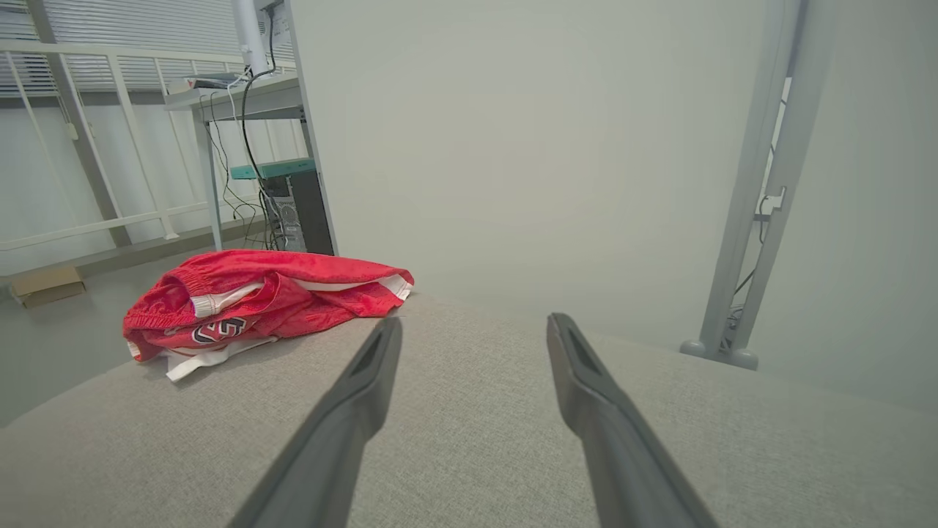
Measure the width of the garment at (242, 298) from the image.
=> About 10.0 cm.
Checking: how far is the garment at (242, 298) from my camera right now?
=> About 36.5 cm.
